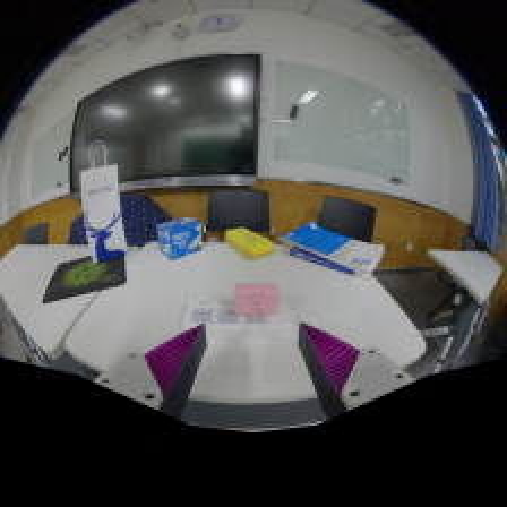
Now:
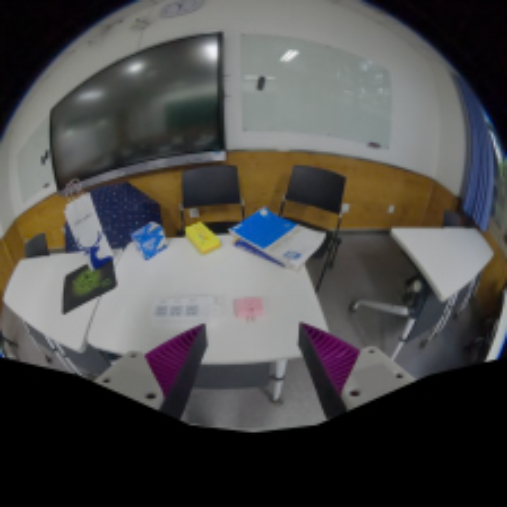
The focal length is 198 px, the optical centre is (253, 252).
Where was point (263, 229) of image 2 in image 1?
[320, 239]
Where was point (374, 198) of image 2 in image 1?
[395, 235]
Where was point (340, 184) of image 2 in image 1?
[372, 215]
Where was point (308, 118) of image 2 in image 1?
[337, 151]
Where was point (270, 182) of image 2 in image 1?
[297, 215]
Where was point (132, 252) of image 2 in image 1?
[152, 251]
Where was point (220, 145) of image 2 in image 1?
[252, 170]
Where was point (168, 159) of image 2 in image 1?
[195, 177]
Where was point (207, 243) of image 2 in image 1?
[258, 246]
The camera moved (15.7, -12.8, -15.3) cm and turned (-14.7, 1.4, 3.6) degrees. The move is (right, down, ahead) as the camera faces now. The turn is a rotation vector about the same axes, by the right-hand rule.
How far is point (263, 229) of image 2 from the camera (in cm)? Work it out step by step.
Match in image 1: (320, 239)
Lens distortion: small
With the camera's turn undone = (320, 239) rotated by (14.7, -1.4, -3.6) degrees = (315, 182)
Parallax in x = 315 - 263 = 52 px
Pixels from centre = 315 - 253 = 62 px
Depth = (focal length × move right - pixels from centre × move ahead) / parallax = (198 × 15.7 - 62 × (-15.3)) / 52 = (3108.6 - (-948.6)) / 52 = 4057.2 / 52 = 78.0 cm
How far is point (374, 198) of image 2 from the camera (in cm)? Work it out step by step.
Match in image 1: (395, 235)
Lens distortion: too large to triangulate
Depth by eye ≈ 188.3 cm
